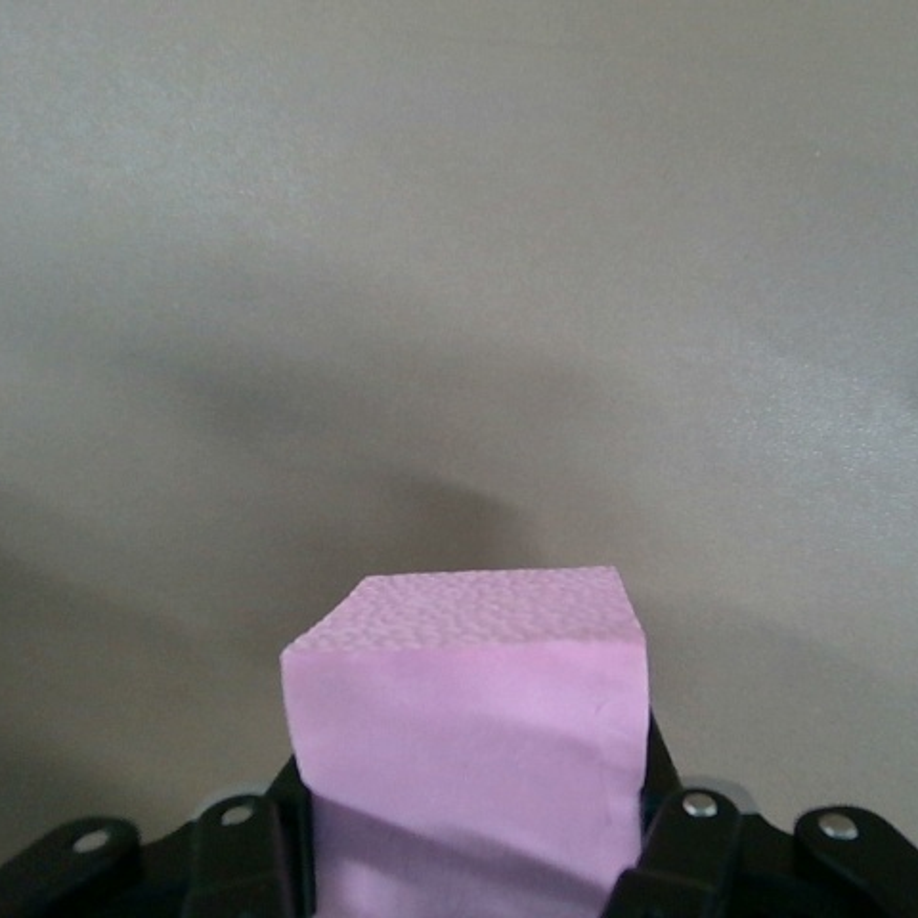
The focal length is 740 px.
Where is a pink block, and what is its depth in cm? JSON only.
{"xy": [467, 708], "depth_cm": 11.7}
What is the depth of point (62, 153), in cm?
24.5
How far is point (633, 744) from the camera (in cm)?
11.7
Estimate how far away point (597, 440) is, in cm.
23.9
